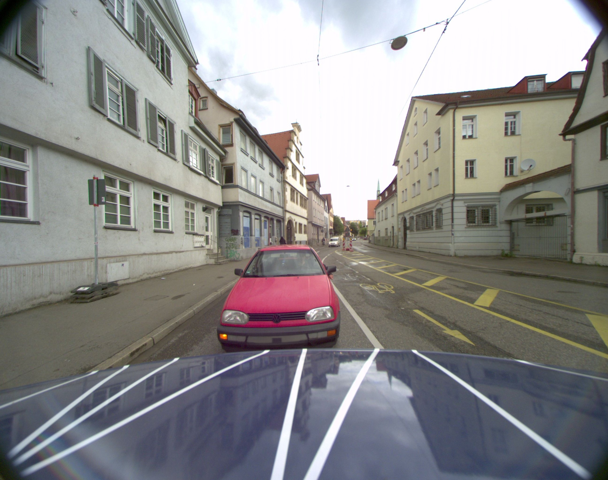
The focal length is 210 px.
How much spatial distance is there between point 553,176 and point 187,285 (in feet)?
61.3

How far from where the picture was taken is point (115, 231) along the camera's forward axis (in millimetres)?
6595

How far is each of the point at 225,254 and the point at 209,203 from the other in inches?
150

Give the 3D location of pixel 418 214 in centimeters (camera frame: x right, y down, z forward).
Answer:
(1125, -276, 2114)

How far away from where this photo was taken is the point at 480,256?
1525 cm

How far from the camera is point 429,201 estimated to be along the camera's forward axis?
1858 cm

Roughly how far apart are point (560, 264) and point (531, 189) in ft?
15.2

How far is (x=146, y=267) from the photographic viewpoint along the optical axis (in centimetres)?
754

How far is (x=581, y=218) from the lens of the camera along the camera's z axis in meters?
10.3

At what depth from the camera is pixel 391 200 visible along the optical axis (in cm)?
3054

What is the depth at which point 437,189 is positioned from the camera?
17.3 meters

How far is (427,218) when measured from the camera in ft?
66.1

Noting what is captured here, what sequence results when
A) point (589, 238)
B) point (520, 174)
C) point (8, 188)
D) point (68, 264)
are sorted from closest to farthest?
point (8, 188) → point (68, 264) → point (589, 238) → point (520, 174)

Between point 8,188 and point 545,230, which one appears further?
point 545,230

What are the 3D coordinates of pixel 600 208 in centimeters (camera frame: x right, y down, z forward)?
(1323, -152, 955)

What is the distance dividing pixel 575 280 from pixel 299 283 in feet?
34.0

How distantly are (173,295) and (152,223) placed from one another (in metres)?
3.62

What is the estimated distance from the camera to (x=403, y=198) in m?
25.4

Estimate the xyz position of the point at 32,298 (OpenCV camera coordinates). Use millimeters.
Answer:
(-5673, 1159, 4436)

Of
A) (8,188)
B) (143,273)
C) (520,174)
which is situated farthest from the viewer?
(520,174)

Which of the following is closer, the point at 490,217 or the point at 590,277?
the point at 590,277

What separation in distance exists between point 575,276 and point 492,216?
842cm

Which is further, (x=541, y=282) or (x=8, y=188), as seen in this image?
(x=541, y=282)
